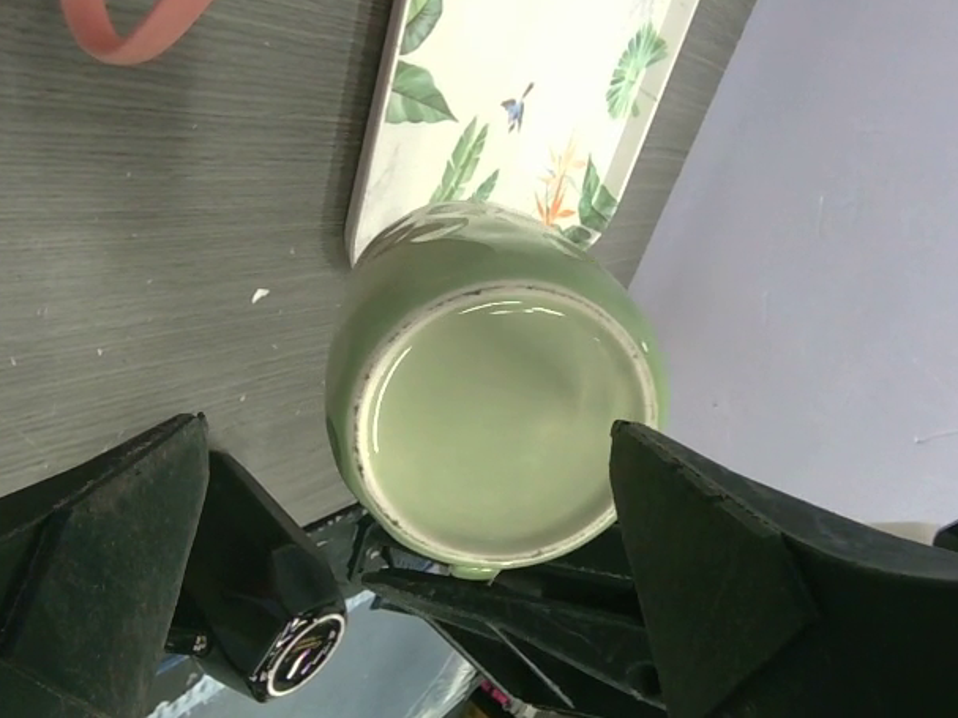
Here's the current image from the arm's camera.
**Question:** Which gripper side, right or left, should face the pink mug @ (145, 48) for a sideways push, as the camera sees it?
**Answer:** Left

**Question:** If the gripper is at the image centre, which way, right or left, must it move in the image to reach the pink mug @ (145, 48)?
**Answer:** Left

